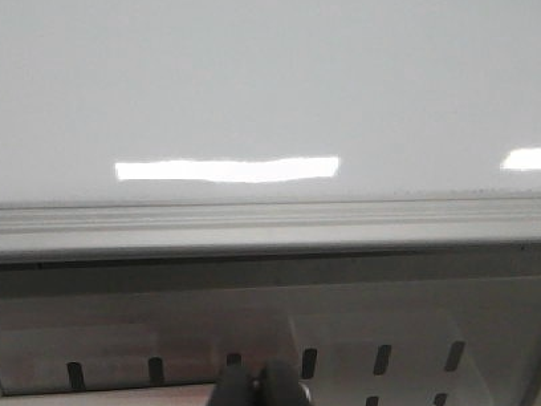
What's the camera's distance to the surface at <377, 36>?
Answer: 0.258 meters or so.
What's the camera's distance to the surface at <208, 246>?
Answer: 0.228 meters or so.
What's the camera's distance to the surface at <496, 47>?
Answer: 0.264 meters or so.
